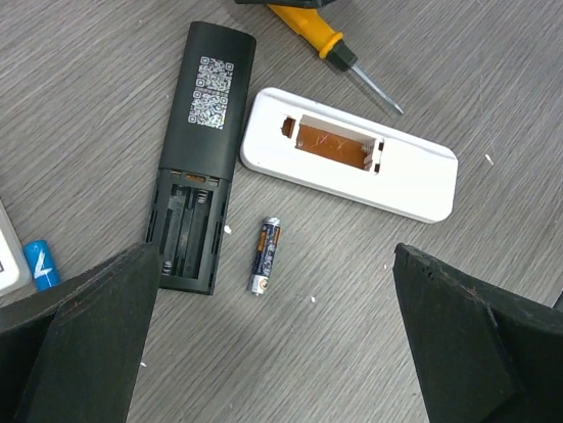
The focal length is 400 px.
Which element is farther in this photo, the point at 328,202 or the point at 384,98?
the point at 384,98

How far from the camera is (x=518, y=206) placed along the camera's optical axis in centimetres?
27.1

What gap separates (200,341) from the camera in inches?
8.22

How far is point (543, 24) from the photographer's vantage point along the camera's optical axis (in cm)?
30.9

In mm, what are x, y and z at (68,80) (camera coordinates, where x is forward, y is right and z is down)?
(218, -116, -72)

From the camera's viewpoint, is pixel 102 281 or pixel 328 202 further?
pixel 328 202

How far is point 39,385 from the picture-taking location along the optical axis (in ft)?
0.249

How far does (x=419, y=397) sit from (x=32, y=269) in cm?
21.7

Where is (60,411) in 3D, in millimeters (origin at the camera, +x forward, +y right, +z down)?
(83, -46, 41)

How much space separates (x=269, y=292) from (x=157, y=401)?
77mm

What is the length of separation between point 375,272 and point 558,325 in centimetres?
16.8

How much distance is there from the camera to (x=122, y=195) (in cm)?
21.3

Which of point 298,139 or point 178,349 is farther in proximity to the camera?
point 298,139

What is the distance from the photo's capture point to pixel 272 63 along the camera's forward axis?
0.248m

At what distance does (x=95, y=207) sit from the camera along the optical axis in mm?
209

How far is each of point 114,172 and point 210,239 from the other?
64mm

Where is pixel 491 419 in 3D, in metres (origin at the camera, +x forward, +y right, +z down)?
(0.082, 0.043, 0.043)

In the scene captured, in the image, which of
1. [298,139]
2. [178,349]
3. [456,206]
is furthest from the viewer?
[456,206]

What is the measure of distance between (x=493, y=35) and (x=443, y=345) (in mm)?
279

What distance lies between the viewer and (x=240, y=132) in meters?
0.223

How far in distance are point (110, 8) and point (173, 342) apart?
0.192 meters

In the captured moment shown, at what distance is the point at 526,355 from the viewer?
70 mm

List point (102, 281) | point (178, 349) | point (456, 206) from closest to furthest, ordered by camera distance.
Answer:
point (102, 281)
point (178, 349)
point (456, 206)
